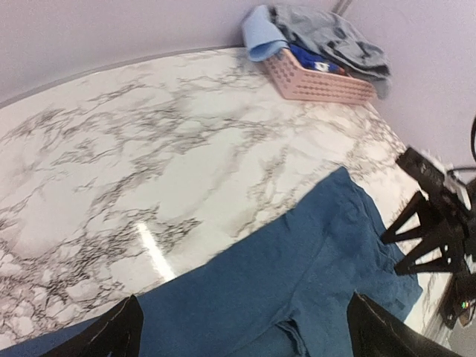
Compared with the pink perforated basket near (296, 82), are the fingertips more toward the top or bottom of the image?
bottom
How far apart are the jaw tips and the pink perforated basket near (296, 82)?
roughly 424 millimetres
